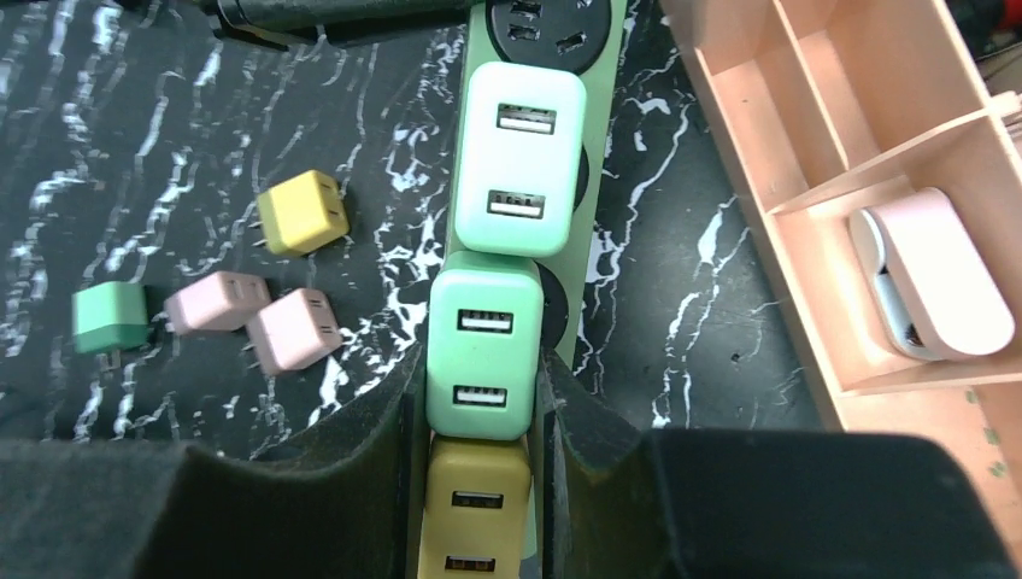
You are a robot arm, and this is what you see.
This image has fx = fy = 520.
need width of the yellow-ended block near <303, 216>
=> 2.0 in
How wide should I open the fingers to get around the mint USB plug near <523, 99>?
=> 1.0 in
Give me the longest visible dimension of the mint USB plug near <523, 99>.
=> 1.5 in
